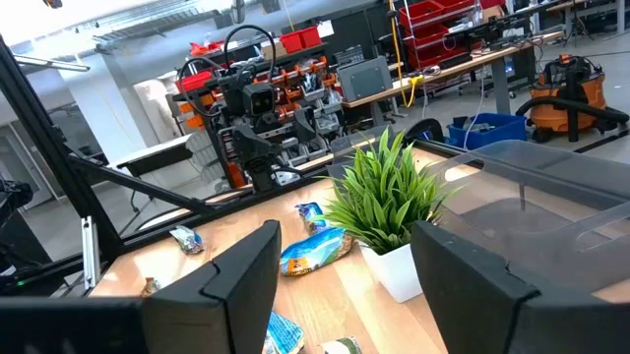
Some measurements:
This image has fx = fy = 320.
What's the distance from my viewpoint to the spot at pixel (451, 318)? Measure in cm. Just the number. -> 8.2
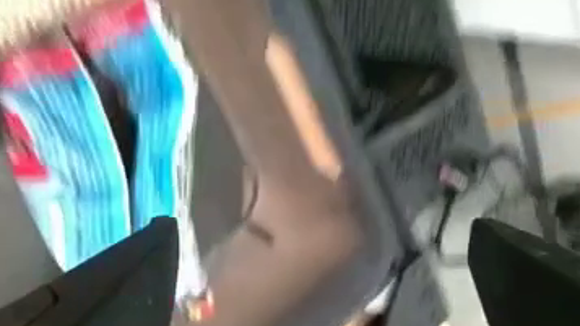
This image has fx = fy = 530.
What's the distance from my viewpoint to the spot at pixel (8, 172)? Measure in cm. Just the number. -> 20.5
